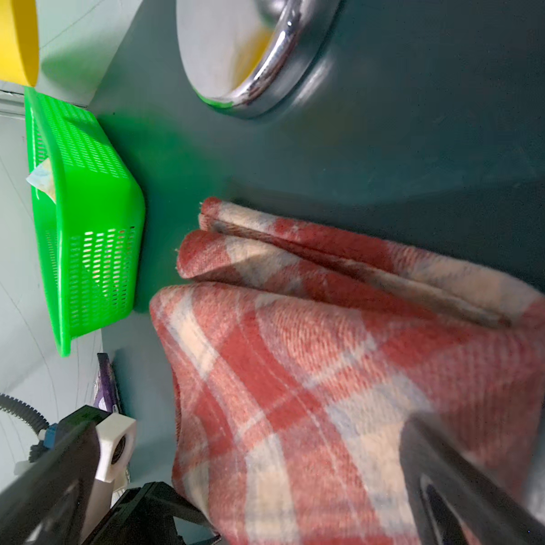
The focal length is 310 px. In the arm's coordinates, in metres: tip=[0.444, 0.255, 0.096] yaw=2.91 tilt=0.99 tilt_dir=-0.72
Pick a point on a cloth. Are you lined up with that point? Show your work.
Cloth: pixel (328, 330)
Where the gripper would land if it went straight down: (326, 404)
Gap right in the picture ≈ 0.003 m
Gap up in the picture ≈ 0.030 m
Picture right, in the arm's axes = (cos(yaw), sin(yaw)) = (cos(2.91), sin(2.91)) = (-0.973, 0.230)
Picture up, in the arm's axes = (-sin(yaw), cos(yaw)) = (-0.230, -0.973)
Move = gap right × picture right + gap up × picture up = 0.003 × (-0.973, 0.230) + 0.030 × (-0.230, -0.973) = (-0.010, -0.028) m
New position = tip + move = (0.444, 0.255) + (-0.010, -0.028) = (0.434, 0.227) m
Distance to move = √((-0.010)² + (-0.028)²) = 0.030 m
Lined up (within 0.02 m)? 0.030 ≥ 0.02, so no
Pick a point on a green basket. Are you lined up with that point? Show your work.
Green basket: pixel (89, 230)
Where the gripper would land if it went straight down: (326, 404)
Gap right in the picture ≈ -0.293 m
Gap up in the picture ≈ 0.075 m
Picture right, in the arm's axes = (cos(yaw), sin(yaw)) = (cos(2.91), sin(2.91)) = (-0.973, 0.230)
Picture up, in the arm's axes = (-sin(yaw), cos(yaw)) = (-0.230, -0.973)
Move = gap right × picture right + gap up × picture up = -0.293 × (-0.973, 0.230) + 0.075 × (-0.230, -0.973) = (0.268, -0.140) m
New position = tip + move = (0.444, 0.255) + (0.268, -0.140) = (0.712, 0.115) m
Distance to move = √(0.268² + (-0.140)²) = 0.302 m
Lined up (within 0.02 m)? 0.302 ≥ 0.02, so no
